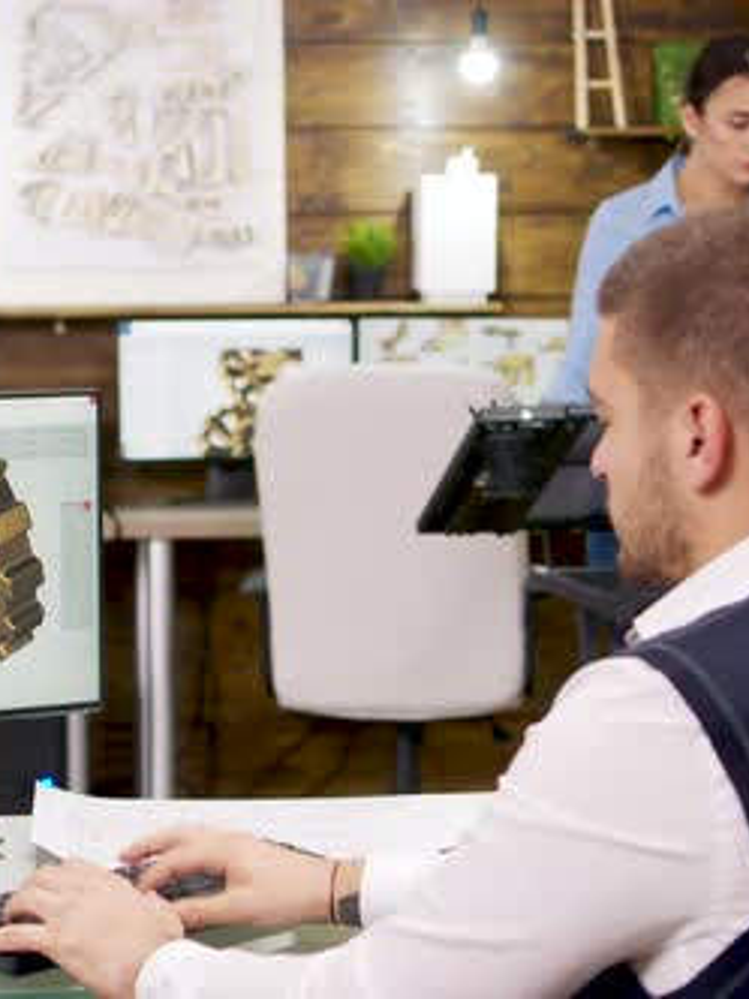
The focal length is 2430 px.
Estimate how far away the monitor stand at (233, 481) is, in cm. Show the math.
Endpoints: (204, 481), (255, 481)
True size ≈ 11.3 cm
Apparent size = 255 − 204 = 51 px
Distance = focal length × true size / apparent size = 2430 × 11.3 / 51 = 538.4 cm
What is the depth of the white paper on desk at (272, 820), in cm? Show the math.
Endpoints: (29, 823), (460, 835)
True size ≈ 34.9 cm
Apparent size = √((460 − 29)² + (835 − 823)²) = 431 px
Distance = focal length × true size / apparent size = 2430 × 34.9 / 431 = 196.8 cm
